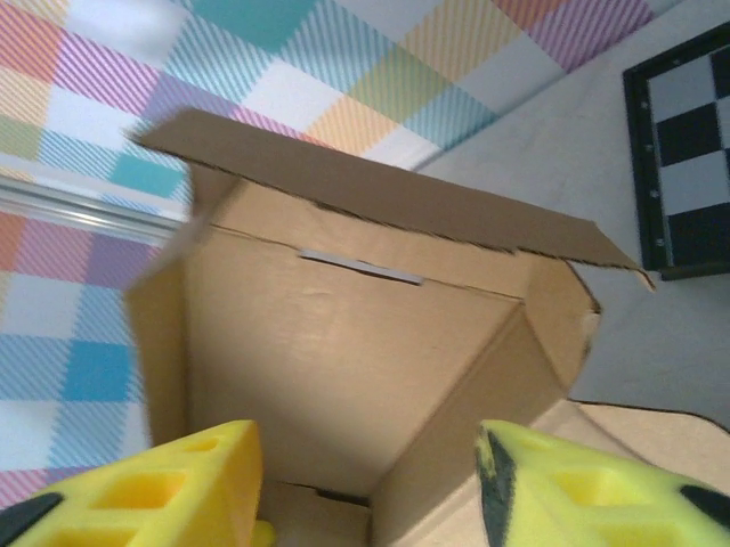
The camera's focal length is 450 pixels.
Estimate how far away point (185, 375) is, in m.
0.264
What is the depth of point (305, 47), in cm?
44.6
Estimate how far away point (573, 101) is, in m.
0.462
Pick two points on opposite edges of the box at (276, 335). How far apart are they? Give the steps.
Actual size ≈ 17.8 cm
Edge pixels: (128, 293), (550, 413)
Size in the image = sqrt((550 - 128)^2 + (413 - 293)^2) = 439 px
